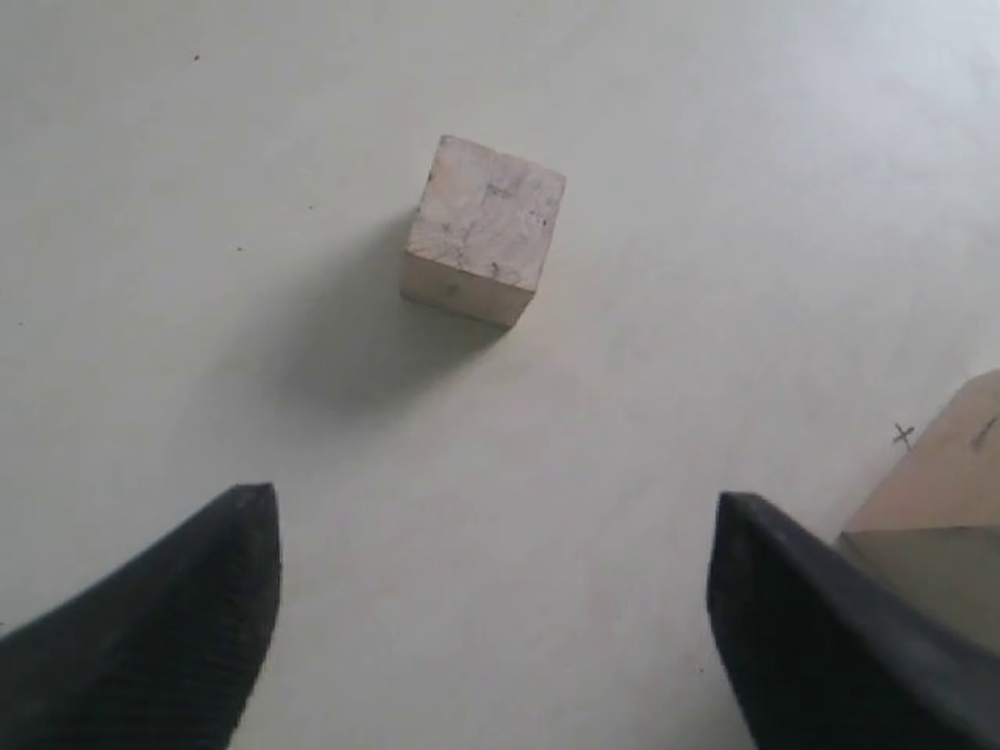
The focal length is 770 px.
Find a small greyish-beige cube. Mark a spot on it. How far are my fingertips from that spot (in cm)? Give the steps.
Where the fingertips would meet: at (508, 544), depth ≈ 12.0 cm
Small greyish-beige cube: at (480, 235), depth ≈ 21.6 cm
Forward = object depth - fingertip depth = 21.6 - 12.0 = 9.6 cm
Right of the fingertips ≈ -0.6 cm
Down from the fingertips ≈ -6.1 cm
Total distance = √(forward² + right² + down²) = √(9.6² + (-0.6)² + (-6.1)²) = 11.4 cm
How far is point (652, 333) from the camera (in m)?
0.259
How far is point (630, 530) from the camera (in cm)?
23.9
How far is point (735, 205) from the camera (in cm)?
27.8
